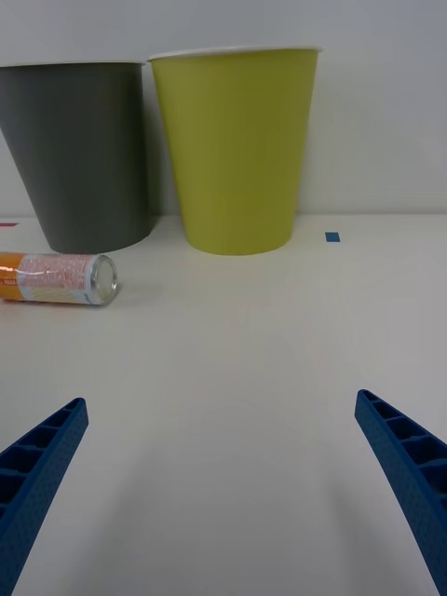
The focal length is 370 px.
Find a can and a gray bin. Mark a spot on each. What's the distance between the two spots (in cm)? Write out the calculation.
Can: at (97, 280), depth ≈ 37.0 cm
Gray bin: at (81, 154), depth ≈ 43.8 cm
Difference across the image ≈ 16.2 cm
Depth difference = 43.8 - 37.0 = 6.8 cm
Total distance = √(difference across the image² + depth difference²) = √(16.2² + 6.8²) = 17.6 cm
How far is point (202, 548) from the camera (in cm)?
18.2
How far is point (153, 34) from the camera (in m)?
0.503
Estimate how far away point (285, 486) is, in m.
0.208
